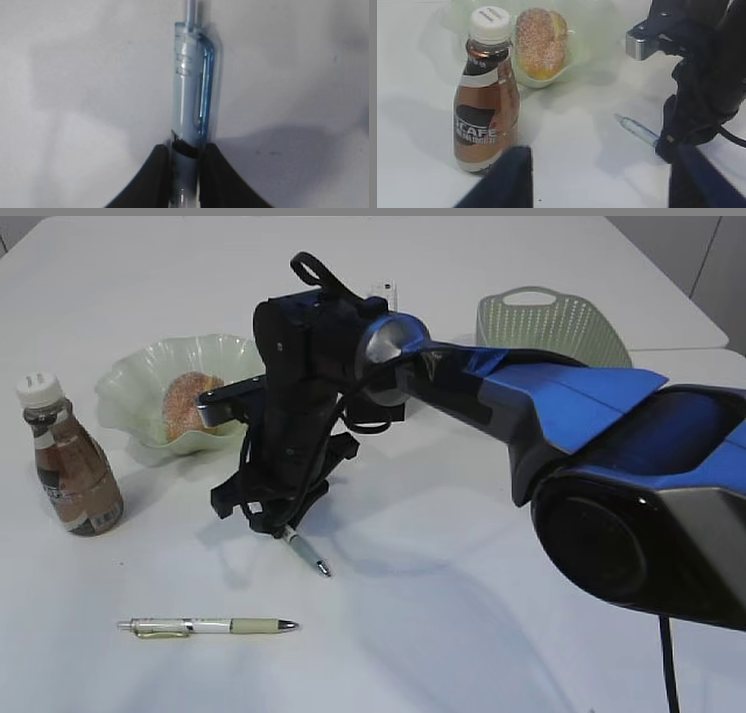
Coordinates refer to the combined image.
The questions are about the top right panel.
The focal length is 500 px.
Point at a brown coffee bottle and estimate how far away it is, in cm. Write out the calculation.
Pixel: (484, 98)
Endpoints: (457, 90), (517, 90)
Span in pixels = 517 − 457 = 60 px
True span ≈ 5.0 cm
Depth = focal length × true span ÷ span in pixels = 500 × 5.0 ÷ 60 = 41.7 cm
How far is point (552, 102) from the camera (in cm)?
56.6
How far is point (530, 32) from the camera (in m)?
0.56
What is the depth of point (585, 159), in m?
0.51
